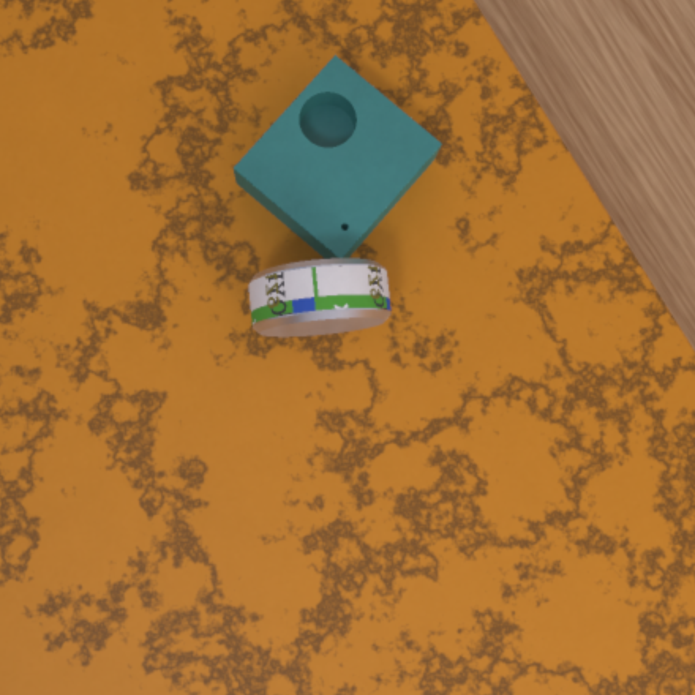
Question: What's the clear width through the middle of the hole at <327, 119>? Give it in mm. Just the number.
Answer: 37

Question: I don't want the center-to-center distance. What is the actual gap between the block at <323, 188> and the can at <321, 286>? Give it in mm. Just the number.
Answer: 7

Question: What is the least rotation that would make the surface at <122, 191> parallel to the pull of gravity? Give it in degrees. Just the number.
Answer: 90

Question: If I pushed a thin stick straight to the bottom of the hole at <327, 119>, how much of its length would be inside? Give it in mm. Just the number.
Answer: 23

